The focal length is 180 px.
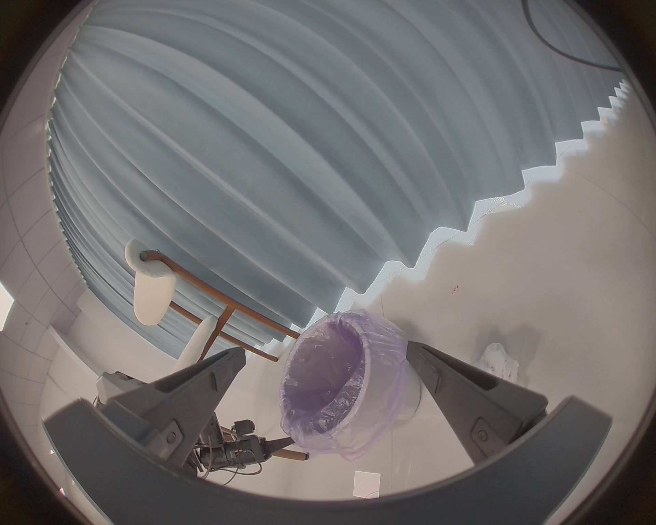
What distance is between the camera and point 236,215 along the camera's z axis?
562mm

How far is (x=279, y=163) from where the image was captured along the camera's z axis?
1.539ft

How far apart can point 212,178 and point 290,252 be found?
0.36 metres

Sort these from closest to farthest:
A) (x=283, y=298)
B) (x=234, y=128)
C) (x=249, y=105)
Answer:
1. (x=249, y=105)
2. (x=234, y=128)
3. (x=283, y=298)

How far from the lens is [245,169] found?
17.25 inches

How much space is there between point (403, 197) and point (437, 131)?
0.689 ft

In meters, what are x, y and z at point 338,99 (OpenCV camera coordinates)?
(0.027, -0.386, 0.332)

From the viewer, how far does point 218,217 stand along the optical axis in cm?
53.8

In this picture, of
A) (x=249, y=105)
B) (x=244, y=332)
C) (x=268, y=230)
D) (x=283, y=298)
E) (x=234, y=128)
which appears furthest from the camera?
(x=244, y=332)

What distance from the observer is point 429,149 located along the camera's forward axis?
363 mm

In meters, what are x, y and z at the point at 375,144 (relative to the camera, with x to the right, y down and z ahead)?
(0.126, -0.306, 0.402)

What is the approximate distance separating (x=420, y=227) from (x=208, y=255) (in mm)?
805

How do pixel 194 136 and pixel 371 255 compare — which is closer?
pixel 194 136

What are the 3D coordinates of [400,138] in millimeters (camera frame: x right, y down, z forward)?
(177, -296, 355)

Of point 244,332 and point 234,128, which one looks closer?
point 234,128

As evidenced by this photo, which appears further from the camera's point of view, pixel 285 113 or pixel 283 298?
pixel 283 298

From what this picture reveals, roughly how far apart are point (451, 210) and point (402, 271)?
270 mm

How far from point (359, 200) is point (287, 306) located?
1.953 ft

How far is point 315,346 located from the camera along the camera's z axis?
0.37m

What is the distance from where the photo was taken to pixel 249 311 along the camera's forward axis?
0.59 m

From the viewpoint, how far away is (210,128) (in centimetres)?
36.7

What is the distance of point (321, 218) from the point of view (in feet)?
1.78

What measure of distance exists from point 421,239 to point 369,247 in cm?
17.9
